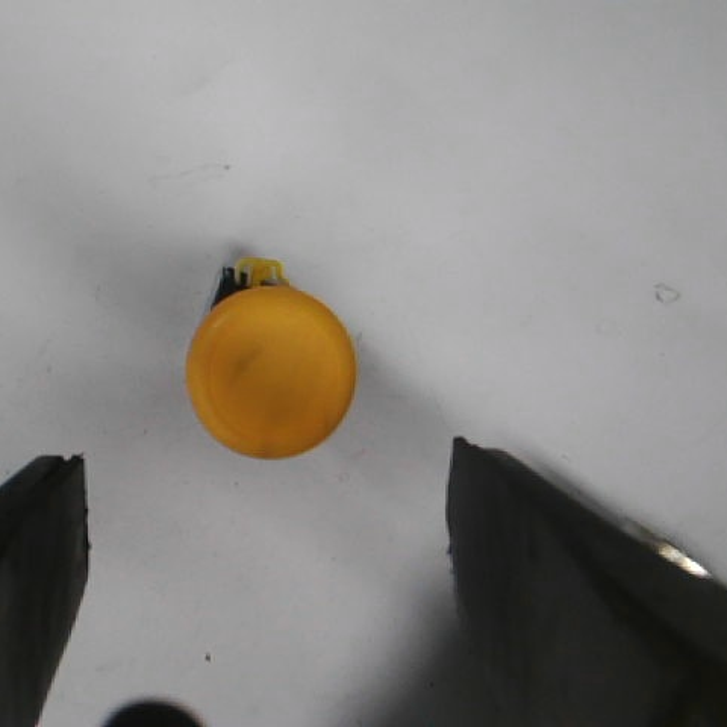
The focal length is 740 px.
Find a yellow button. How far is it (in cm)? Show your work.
Position in the image: (270, 359)
Edge pixels: (271, 287), (271, 458)
Span in pixels = 458 - 287 = 171 px
Real span ≈ 3.8 cm
Depth = focal length × real span / span in pixels = 740 × 3.8 / 171 = 16.4 cm
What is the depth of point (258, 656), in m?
0.249
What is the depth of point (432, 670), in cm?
25.6
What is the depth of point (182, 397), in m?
0.238
